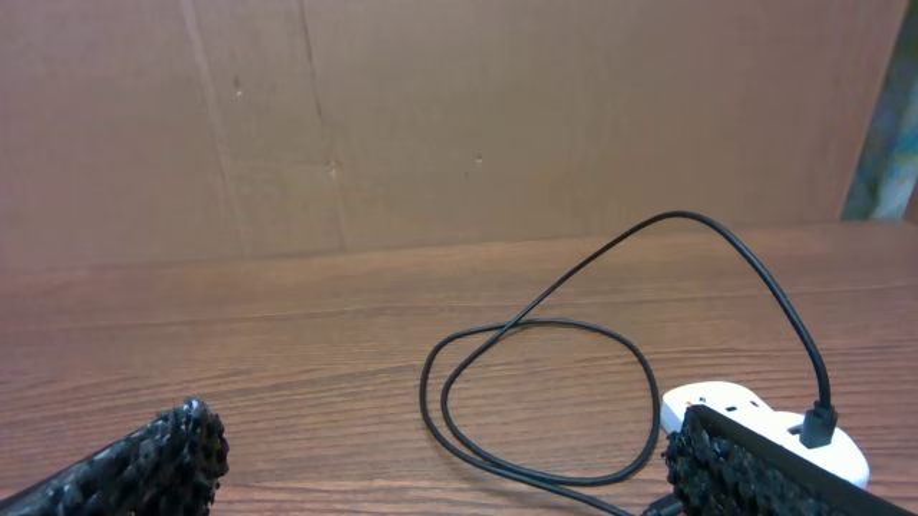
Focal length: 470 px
- Would moving the gripper 20 centimetres in its pointing direction leave it still before the black plug at (x=821, y=420)? Return a boolean.
= False
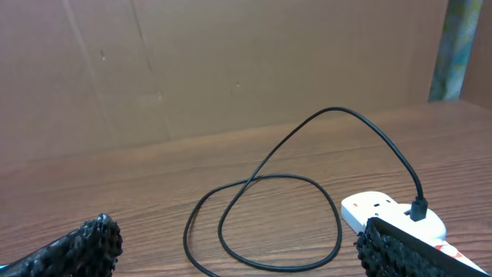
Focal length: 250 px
- Would moving the gripper 20 centimetres in its pointing direction leave it still before the black plug? Return a boolean.
= False
